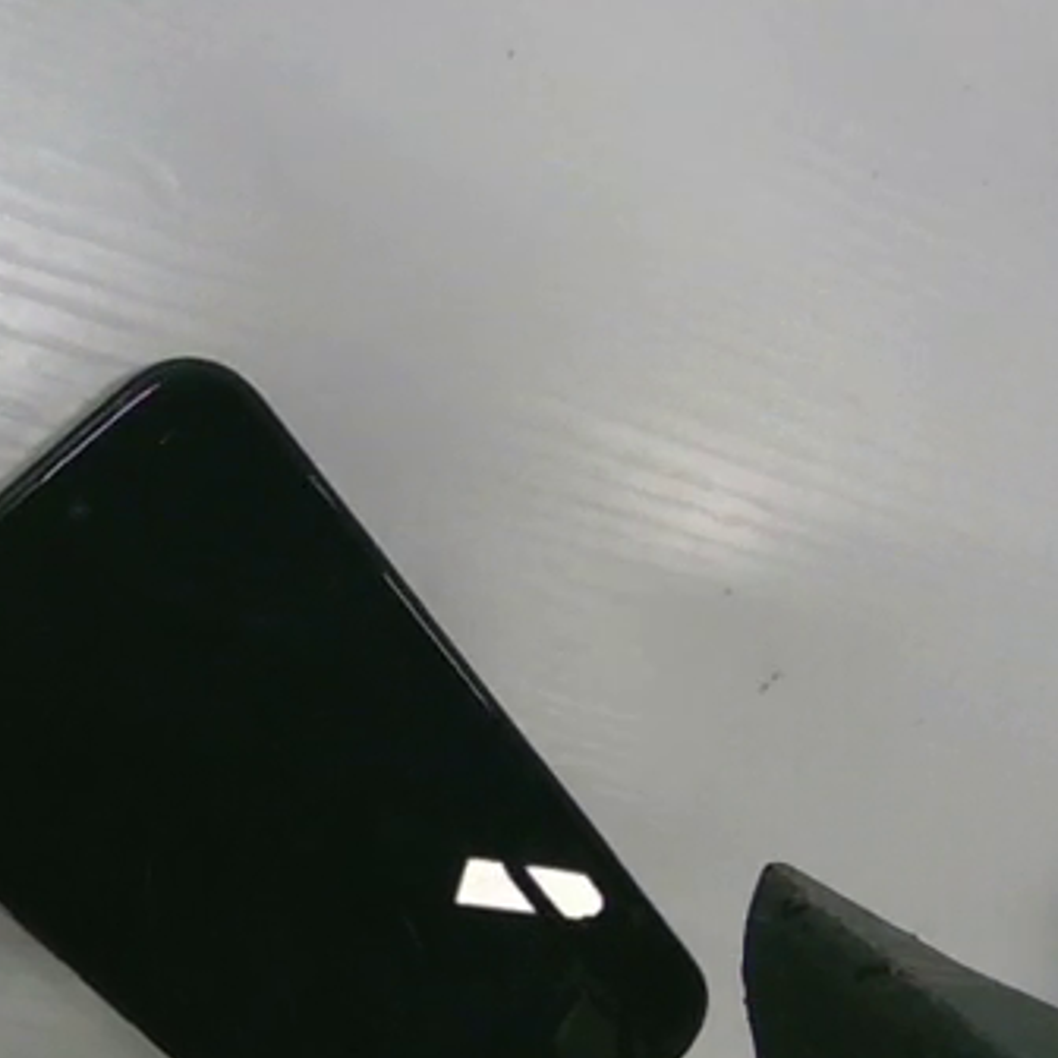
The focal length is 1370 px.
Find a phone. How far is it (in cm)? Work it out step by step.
Pixel: (155, 697)
Edges: (110, 1002), (457, 655)
Span in the image = sqrt((457 - 110)**2 + (1002 - 655)**2) = 491 px
Real span ~ 7.2 cm
Depth = focal length * real span / span in the image = 1370 * 7.2 / 491 = 20.1 cm
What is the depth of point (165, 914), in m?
0.196
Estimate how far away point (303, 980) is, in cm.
20.7
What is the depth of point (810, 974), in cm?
12.4
